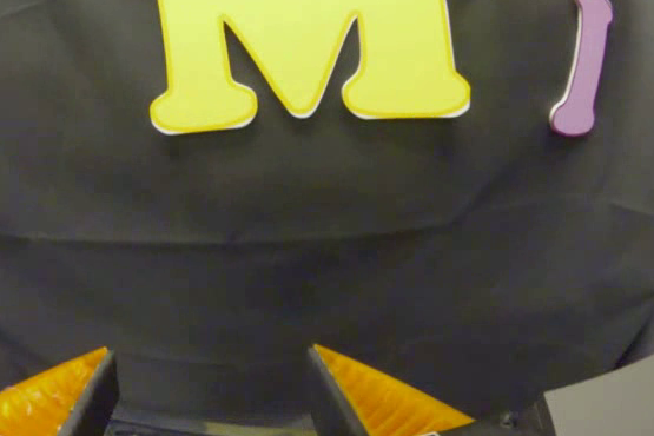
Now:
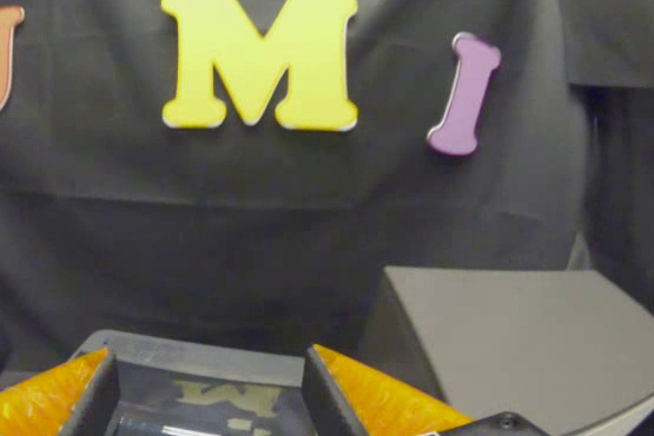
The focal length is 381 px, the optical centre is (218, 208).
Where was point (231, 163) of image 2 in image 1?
[273, 179]
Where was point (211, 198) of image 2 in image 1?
[255, 200]
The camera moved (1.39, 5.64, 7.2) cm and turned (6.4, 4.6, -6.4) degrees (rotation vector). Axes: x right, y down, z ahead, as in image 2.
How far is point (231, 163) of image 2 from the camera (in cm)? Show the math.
Same point in image 1: (273, 179)
Lens distortion: too large to triangulate
Estimated depth ≈ 38.2 cm
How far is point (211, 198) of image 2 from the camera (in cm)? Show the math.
Same point in image 1: (255, 200)
Lens distortion: small
Without the rotation = (255, 200) rotated by (-6.4, -4.6, 6.4) degrees = (223, 245)
Disparity in y = 245 - 198 = 47 px
Pixels from centre = 245 - 208 = 37 px
Depth = (focal length · move down - pixels from centre · move ahead) / disparity = (381 · 5.64 - 37 · 7.2) / 47 = (2148.84 - 266.4) / 47 = 1882.44 / 47 = 40.1 cm
